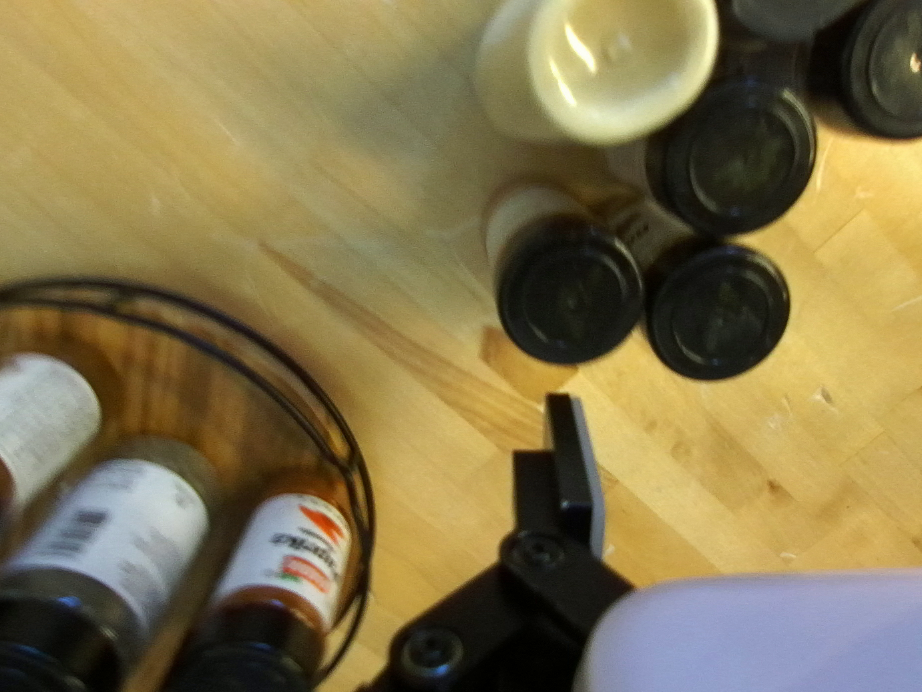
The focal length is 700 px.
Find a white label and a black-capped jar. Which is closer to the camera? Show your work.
White label: pixel (124, 532), depth ≈ 24.8 cm
Black-capped jar: pixel (569, 281), depth ≈ 20.6 cm
Depths: 20.6 < 24.8
Answer: black-capped jar
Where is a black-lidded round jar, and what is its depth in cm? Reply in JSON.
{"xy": [902, 56], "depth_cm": 18.8}
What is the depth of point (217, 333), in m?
0.29
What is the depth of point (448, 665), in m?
0.09
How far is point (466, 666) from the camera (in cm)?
9.3
